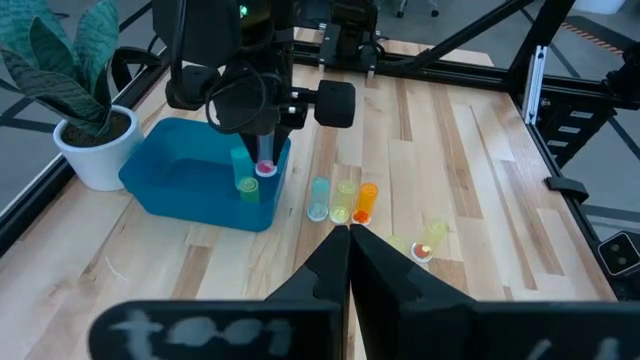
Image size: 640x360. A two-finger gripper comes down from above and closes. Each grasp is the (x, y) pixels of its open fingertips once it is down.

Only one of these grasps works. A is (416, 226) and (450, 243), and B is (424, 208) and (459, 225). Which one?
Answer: A

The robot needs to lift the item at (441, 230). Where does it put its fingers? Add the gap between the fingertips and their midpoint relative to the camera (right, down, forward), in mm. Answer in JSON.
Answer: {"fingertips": [[417, 226], [449, 243]], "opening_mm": 44, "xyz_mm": [146, 68, 425]}

